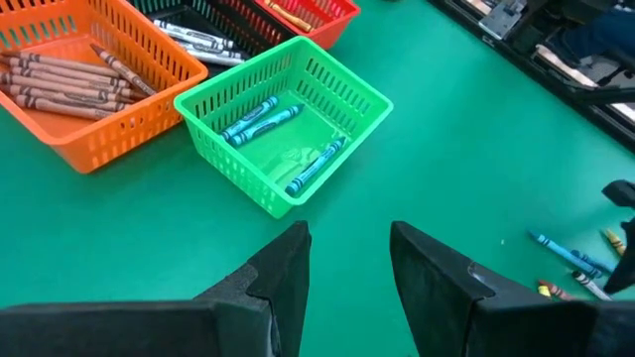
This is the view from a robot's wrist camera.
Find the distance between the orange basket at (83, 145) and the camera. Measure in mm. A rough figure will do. 191 mm
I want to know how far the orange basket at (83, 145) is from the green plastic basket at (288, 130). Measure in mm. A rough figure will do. 165 mm
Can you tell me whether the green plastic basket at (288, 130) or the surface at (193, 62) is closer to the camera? The surface at (193, 62)
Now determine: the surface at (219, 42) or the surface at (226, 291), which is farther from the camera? The surface at (219, 42)
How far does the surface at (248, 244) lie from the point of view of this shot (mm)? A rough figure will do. 242 mm
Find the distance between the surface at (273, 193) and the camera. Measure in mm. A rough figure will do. 219 mm
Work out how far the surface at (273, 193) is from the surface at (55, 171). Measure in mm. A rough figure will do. 155 mm
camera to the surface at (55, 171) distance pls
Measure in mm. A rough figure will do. 222 mm
